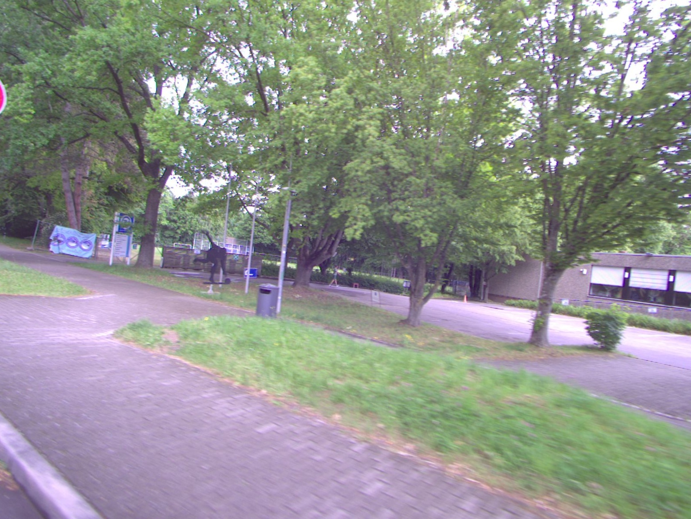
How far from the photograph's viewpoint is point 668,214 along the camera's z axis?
32.5 feet

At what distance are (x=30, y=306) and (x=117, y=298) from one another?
3638 mm

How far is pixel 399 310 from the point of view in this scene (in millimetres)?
20850

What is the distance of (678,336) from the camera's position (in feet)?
70.0

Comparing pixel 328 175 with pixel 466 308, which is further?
pixel 466 308

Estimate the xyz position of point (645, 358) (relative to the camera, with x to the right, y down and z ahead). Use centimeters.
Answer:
(1036, 328, 1422)

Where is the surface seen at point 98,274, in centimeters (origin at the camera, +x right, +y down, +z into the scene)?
(-1107, 67, 1967)

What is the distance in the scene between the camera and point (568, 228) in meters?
13.4

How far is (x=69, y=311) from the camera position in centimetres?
916

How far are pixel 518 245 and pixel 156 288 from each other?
87.1ft

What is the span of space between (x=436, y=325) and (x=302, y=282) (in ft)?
30.9

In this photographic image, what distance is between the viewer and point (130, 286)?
53.4 ft

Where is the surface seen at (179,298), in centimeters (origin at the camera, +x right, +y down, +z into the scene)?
(-571, 130, 1501)

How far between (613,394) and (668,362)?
293 inches

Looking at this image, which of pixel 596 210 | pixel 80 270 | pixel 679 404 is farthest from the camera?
pixel 80 270

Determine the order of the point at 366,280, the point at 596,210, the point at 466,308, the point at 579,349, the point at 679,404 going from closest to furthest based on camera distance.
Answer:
1. the point at 679,404
2. the point at 596,210
3. the point at 579,349
4. the point at 466,308
5. the point at 366,280

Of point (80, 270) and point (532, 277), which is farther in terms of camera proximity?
point (532, 277)

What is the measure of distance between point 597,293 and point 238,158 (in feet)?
90.2

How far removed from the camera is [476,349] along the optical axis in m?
11.5

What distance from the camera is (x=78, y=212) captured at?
31.5 m

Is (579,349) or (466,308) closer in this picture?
(579,349)

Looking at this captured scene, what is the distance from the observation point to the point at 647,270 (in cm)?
2657

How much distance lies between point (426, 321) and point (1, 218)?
4125 cm
